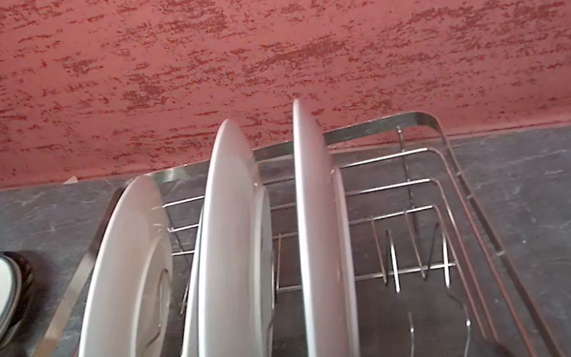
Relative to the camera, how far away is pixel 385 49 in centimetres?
50.0

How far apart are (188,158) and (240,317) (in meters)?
0.45

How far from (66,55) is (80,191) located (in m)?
0.20

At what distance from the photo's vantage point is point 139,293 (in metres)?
0.29

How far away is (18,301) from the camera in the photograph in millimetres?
481

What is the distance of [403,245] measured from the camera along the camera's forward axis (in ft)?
1.45

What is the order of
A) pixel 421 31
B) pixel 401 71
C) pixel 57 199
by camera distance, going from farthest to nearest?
1. pixel 57 199
2. pixel 401 71
3. pixel 421 31

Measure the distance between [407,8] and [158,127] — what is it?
36.6 cm

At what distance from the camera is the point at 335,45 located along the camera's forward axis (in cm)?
50.6

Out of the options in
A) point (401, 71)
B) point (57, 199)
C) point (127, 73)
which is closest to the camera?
point (401, 71)

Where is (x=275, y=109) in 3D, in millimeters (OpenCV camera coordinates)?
(-15, -85, 577)

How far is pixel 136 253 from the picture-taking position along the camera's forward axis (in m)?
0.29

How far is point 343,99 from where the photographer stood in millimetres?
550

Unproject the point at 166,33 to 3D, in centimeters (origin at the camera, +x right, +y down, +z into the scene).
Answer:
(-14.8, -16.9, 53.0)

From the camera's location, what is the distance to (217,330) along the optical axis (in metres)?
0.22

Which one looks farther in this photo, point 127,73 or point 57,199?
point 57,199

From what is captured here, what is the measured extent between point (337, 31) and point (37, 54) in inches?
16.39

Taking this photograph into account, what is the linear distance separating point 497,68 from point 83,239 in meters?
0.53

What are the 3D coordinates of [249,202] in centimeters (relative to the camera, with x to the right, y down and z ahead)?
(-2.2, 1.2, 27.0)

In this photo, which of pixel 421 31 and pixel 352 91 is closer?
pixel 421 31

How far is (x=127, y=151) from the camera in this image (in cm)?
67.7

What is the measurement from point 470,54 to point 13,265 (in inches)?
22.31

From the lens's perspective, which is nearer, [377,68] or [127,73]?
[377,68]
